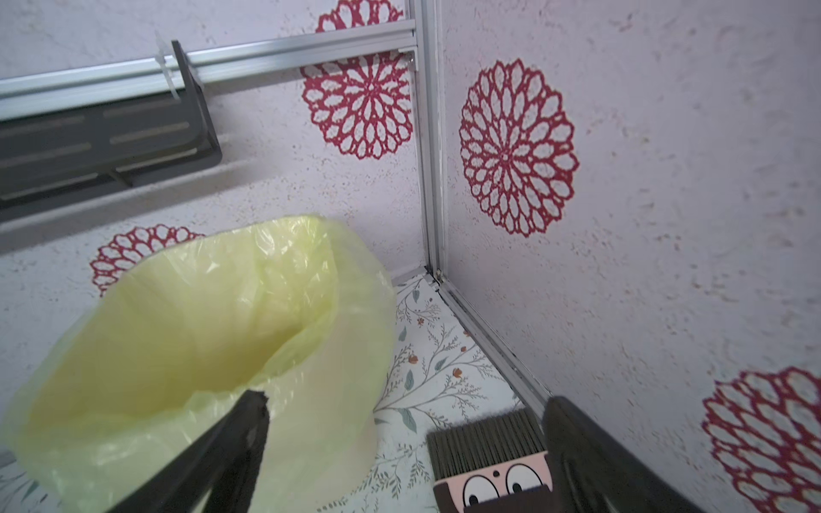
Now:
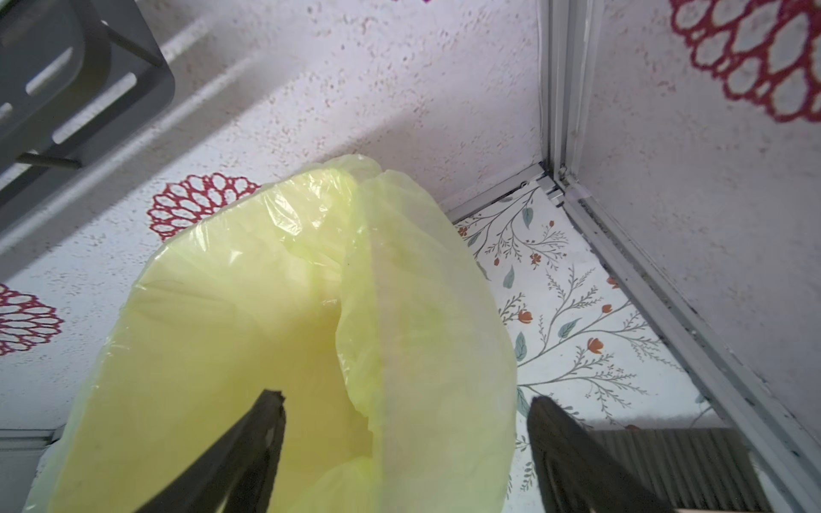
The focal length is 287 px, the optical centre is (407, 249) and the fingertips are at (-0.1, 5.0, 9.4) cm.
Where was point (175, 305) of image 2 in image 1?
[147, 298]
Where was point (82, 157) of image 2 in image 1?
[133, 183]
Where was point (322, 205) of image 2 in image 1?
[289, 241]
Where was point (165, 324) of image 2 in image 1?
[134, 310]
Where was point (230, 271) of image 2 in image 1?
[202, 280]
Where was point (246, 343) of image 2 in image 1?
[182, 352]
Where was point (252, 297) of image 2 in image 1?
[203, 312]
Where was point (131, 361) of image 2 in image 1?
[99, 339]
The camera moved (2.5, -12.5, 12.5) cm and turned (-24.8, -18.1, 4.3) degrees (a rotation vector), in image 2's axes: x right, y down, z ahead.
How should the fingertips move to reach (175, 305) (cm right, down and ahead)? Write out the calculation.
In image 1: (147, 298)
Lens distortion: small
Without the rotation = (147, 298) rotated by (24.8, 18.1, -4.3) degrees = (277, 186)
Shift in y = 186 - 305 = -119 px
Pixels from centre = 186 - 249 = -63 px
Depth = (focal length · move down - pixels from centre · move ahead) / shift = (287 · (-12.5) - (-63) · 12.5) / (-119) = (-3587.5 - (-787.5)) / (-119) = -2800 / (-119) = 23.5 cm
Right of the camera ≈ -19.0 cm
Down from the camera ≈ 4.2 cm
Offset = (right, down, depth) - fingertips = (-19.0, 4.2, 23.5) - (-0.1, 5.0, 9.4) = (-18.9, -0.8, 14.1) cm
Between the fingers? no
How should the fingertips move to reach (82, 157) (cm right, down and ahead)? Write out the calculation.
In image 1: (133, 183)
Lens distortion: small
Without the rotation = (133, 183) rotated by (24.8, 18.1, -4.3) degrees = (232, 81)
Shift in x = 232 - 82 = 150 px
Pixels from centre = 232 - 407 = -175 px
Depth = (focal length · move right - pixels from centre · move ahead) / shift = (287 · 2.5 - (-175) · 12.5) / 150 = (717.5 - (-2187.5)) / 150 = 2905 / 150 = 19.4 cm
Right of the camera ≈ -22.1 cm
Down from the camera ≈ -5.8 cm
Offset = (right, down, depth) - fingertips = (-22.1, -5.8, 19.4) - (-0.1, 5.0, 9.4) = (-22.0, -10.8, 10.0) cm
Between the fingers? no
